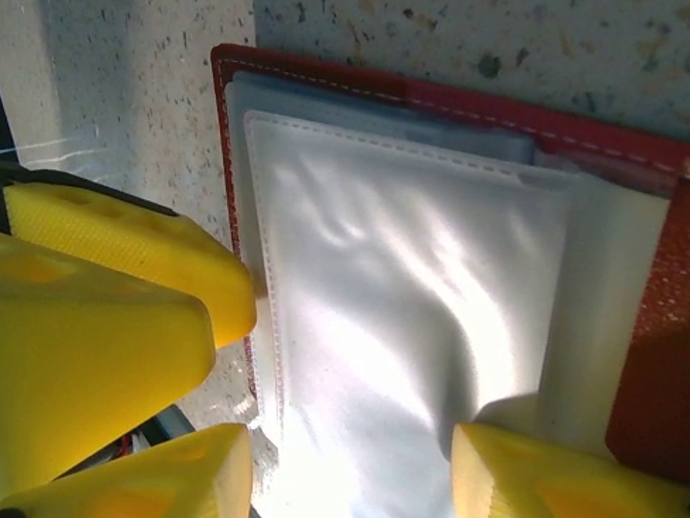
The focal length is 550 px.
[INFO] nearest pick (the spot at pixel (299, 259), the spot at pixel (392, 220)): the spot at pixel (392, 220)
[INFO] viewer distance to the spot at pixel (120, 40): 7.6 inches
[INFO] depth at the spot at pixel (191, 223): 5.3 inches
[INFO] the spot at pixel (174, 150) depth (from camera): 7.2 inches
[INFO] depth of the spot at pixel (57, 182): 5.4 inches
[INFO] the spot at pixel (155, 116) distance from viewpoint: 7.4 inches
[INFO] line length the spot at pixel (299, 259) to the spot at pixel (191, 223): 1.5 inches
